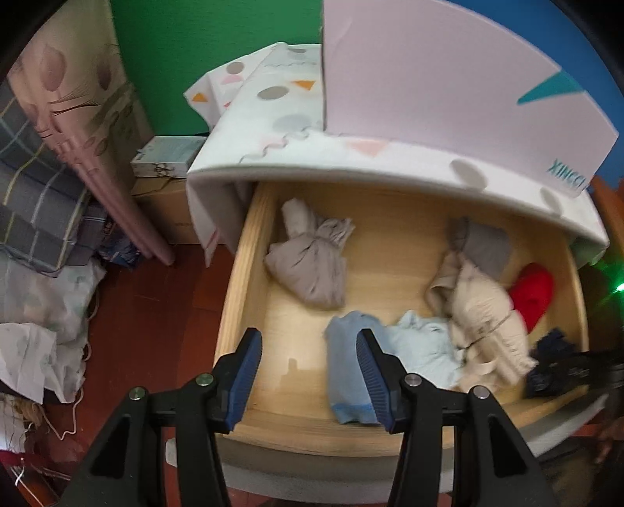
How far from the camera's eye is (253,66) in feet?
0.972

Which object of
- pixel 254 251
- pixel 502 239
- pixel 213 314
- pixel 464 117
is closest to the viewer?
pixel 464 117

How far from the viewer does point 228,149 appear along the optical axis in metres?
0.153

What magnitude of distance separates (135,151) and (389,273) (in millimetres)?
642

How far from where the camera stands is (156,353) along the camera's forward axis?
1.746ft

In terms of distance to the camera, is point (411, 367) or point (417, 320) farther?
point (417, 320)

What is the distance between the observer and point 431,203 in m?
0.297

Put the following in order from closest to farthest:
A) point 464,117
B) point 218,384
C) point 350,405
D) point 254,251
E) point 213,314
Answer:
point 218,384 → point 464,117 → point 350,405 → point 254,251 → point 213,314

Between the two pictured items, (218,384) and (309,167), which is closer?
(218,384)

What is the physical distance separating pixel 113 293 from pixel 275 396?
2.480 feet

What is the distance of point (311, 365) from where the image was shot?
0.220 meters

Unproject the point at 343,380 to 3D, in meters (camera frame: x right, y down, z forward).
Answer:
(0.027, 0.087, 0.171)

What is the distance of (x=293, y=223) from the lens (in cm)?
23.4

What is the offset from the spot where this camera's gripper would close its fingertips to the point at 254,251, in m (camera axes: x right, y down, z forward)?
(-0.045, -0.049, 0.066)

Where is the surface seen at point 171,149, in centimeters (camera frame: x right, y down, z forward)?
(-34.6, -29.9, 47.4)

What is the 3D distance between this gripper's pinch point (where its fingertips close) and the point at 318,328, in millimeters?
109

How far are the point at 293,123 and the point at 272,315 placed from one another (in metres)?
0.183

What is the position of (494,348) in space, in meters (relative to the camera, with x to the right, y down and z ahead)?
(0.172, 0.074, 0.163)

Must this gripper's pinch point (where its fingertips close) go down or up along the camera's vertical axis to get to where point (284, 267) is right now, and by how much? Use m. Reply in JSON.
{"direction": "up", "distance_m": 0.036}

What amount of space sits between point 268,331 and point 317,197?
0.585 feet

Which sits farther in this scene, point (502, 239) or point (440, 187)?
point (502, 239)

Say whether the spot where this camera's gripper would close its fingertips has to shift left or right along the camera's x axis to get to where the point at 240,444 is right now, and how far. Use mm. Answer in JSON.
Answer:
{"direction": "left", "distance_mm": 46}

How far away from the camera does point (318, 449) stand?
0.127 m

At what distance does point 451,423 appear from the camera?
2.42 inches

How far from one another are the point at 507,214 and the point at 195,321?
2.362ft

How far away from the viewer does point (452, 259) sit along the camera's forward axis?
9.24 inches

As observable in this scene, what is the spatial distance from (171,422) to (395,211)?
0.311m
